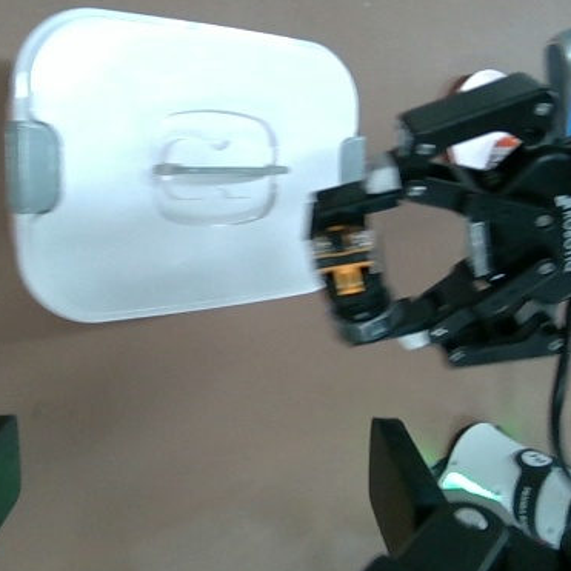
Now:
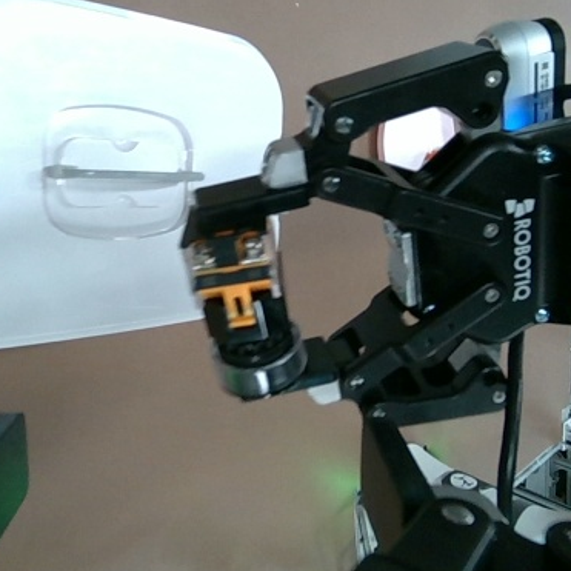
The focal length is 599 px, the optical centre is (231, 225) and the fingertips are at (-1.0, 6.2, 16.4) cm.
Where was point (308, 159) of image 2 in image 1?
[401, 174]
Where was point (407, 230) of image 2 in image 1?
[477, 220]
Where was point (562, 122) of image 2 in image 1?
out of view
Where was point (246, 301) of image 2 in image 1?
[350, 276]
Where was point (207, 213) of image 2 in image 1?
[322, 213]
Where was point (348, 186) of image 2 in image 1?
[430, 192]
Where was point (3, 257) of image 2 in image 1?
[123, 243]
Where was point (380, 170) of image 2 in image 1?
[454, 175]
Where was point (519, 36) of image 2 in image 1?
out of view
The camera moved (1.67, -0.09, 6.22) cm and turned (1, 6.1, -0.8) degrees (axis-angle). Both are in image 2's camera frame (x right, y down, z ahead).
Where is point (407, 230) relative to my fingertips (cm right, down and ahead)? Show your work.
In image 1: (477, 220)
Lens distortion: small
Corrected for the turn = (477, 220) rotated by (-1, -6.1, 0.8) degrees = (405, 233)
Shift in y = 233 − 230 = 3 px, too small to triangulate
Depth ≈ 20.1 cm
Right of the camera = (x − centre x) × depth / focal length = (407 − 231) × 20.1 / 599 = 5.9 cm
Down from the camera = (y − centre y) × depth / focal length = (230 − 225) × 20.1 / 599 = 0.2 cm
Offset = (right, down, depth) − fingertips = (5.9, 0.2, 20.1) − (-1.0, 6.2, 16.4) = (6.9, -6.0, 3.7) cm
Is that point where the fingertips would close? no
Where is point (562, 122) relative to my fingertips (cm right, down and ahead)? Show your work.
In image 1: out of view, so can't triangulate
Depth ≈ 20.3 cm
Right of the camera ≈ 11.4 cm
Down from the camera ≈ -3.5 cm
Offset = (right, down, depth) − fingertips = (11.4, -3.5, 20.3) − (-1.0, 6.2, 16.4) = (12.4, -9.7, 3.9) cm
Is that point where the fingertips would close? no
